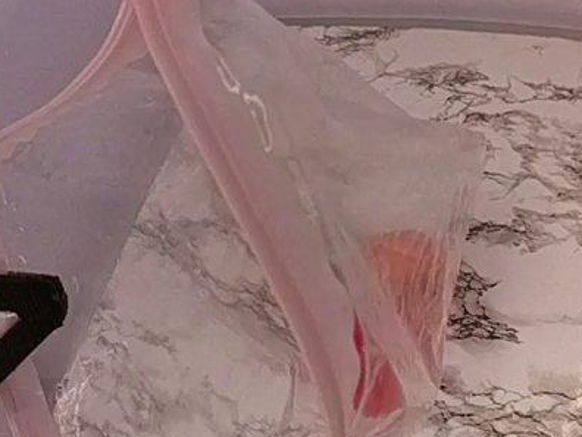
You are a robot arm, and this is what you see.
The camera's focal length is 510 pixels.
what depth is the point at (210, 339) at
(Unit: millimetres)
541 mm
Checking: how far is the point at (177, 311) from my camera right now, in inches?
22.7 in
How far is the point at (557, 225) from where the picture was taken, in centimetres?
40.7 cm
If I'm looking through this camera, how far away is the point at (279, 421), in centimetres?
46.3 cm
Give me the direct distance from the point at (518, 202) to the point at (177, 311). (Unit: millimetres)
390 mm
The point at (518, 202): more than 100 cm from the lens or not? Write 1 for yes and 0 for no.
0
